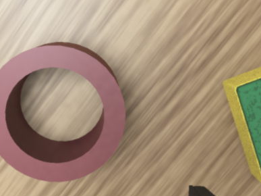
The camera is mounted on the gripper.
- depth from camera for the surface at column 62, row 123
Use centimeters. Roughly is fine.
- 29 centimeters
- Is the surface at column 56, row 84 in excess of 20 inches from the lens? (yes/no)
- no
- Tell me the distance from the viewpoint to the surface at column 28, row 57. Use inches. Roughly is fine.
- 9 inches
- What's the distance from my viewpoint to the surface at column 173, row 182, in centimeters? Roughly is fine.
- 31 centimeters
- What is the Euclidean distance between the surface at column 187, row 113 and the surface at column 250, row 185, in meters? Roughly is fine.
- 0.10 meters
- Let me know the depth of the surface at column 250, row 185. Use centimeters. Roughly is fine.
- 32 centimeters
